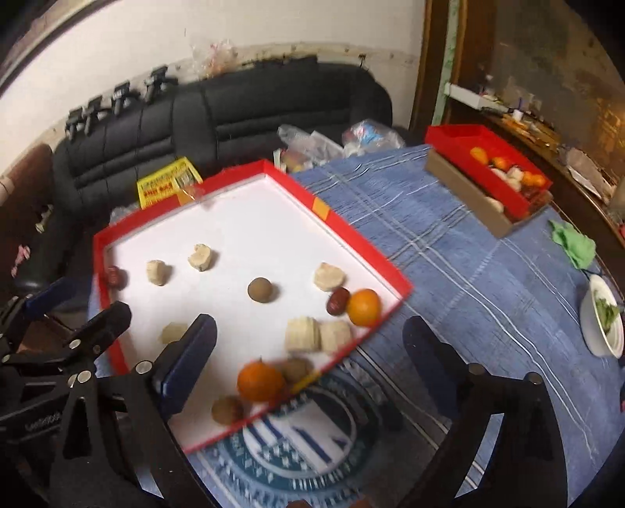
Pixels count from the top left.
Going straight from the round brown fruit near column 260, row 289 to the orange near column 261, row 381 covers 83 millimetres.
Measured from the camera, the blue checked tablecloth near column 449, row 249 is 269 millimetres away.
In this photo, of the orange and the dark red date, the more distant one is the dark red date.
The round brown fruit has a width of 22 millimetres.
